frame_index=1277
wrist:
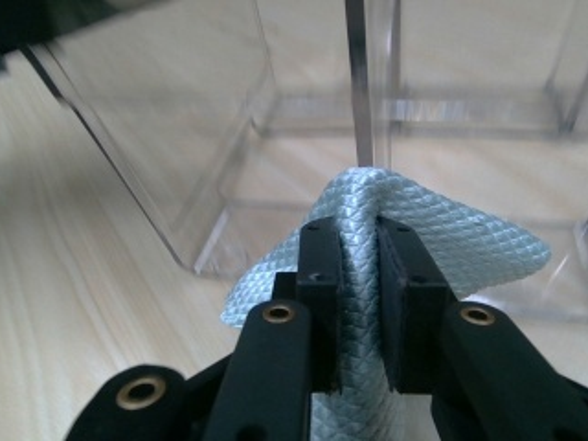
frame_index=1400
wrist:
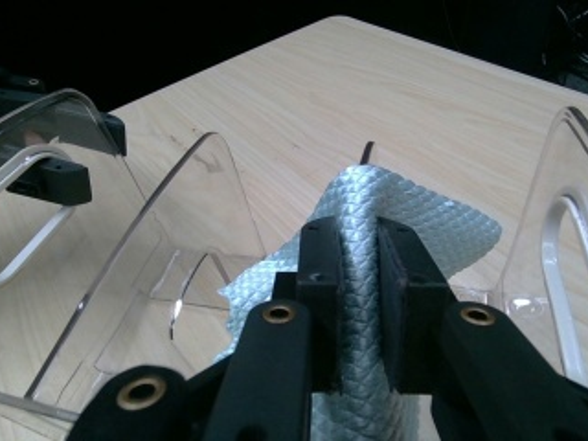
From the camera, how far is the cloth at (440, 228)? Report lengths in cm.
11.6 centimetres.

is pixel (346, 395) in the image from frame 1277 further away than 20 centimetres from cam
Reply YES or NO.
NO.

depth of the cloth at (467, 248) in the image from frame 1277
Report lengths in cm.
11.2 centimetres.

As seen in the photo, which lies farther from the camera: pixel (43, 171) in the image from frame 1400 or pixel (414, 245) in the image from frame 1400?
Pixel (43, 171) in the image from frame 1400.

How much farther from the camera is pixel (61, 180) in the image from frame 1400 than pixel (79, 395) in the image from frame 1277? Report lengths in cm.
5.9 centimetres.

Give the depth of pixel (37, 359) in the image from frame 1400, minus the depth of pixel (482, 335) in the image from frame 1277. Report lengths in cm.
21.1 centimetres.

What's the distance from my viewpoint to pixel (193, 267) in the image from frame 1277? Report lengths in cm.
17.4 centimetres.

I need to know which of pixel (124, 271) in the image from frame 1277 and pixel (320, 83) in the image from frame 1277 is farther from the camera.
Pixel (320, 83) in the image from frame 1277.

